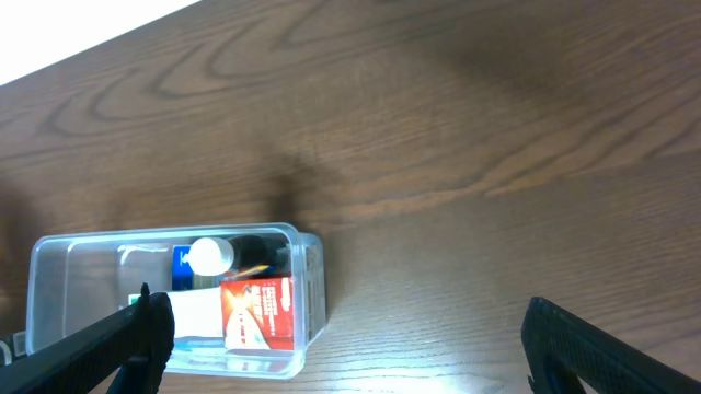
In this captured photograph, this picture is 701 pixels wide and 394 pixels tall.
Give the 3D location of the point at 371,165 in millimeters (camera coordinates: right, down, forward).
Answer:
(27, -33, 394)

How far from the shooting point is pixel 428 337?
0.361m

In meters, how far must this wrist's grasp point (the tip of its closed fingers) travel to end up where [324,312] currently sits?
0.308

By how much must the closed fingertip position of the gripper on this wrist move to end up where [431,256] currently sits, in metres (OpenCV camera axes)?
(0.087, 0.028, 0.273)

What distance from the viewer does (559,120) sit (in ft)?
1.141

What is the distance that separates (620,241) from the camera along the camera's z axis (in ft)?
1.063

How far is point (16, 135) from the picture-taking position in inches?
21.68

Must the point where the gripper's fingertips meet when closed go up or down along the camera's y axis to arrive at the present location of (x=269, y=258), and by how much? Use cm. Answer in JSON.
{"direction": "down", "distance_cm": 2.5}

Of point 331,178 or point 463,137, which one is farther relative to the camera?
point 331,178

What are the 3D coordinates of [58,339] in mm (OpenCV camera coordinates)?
(-318, 159, 387)

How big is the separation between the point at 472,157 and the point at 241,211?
27.3 cm

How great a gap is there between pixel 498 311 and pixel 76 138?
23.85 inches

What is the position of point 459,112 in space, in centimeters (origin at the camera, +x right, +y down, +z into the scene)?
(11.8, -8.8, 37.4)

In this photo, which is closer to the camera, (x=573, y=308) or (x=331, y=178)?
(x=573, y=308)

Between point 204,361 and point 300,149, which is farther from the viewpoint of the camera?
point 300,149

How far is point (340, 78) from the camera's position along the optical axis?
415 millimetres

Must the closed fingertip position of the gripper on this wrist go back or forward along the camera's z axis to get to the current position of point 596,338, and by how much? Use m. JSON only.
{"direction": "back", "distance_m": 0.024}

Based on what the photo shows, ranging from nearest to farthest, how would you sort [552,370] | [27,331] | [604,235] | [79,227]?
1. [552,370]
2. [604,235]
3. [27,331]
4. [79,227]

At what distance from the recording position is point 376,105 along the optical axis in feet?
1.311

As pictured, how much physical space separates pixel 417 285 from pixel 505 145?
0.169 m

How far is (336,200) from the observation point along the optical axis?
401 millimetres

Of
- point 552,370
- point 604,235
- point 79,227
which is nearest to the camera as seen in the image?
point 552,370

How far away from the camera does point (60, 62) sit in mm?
541

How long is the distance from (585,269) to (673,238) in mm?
76

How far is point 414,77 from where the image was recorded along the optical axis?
39.1 centimetres

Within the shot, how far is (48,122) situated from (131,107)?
0.521 ft

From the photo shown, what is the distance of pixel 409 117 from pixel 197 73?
289 millimetres
